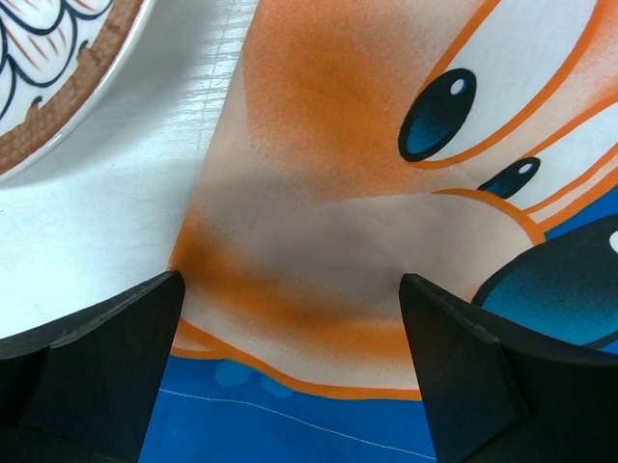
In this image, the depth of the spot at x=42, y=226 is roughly 14 centimeters.
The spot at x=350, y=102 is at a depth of 12 centimeters.
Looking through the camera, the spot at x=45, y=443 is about 7 centimeters away.
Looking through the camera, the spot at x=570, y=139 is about 13 centimeters away.
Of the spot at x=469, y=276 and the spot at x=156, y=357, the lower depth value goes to the spot at x=156, y=357.
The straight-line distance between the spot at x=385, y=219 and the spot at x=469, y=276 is 4 centimeters.
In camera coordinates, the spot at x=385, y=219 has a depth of 14 centimeters.
